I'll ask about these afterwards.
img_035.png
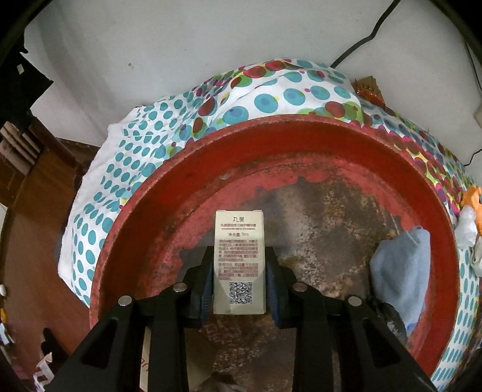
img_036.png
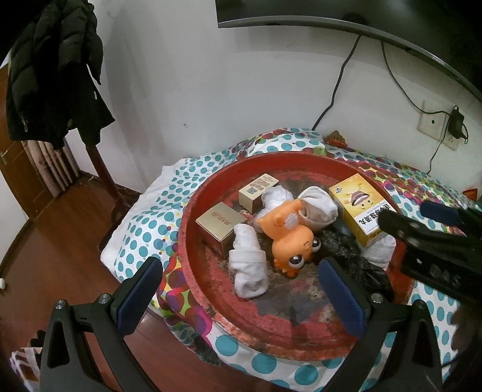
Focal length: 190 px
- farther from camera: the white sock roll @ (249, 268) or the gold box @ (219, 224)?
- the gold box
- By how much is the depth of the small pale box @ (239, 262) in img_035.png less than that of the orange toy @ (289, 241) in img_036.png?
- 8.5 centimeters
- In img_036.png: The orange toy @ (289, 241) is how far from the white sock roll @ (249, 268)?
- 5.1 centimeters
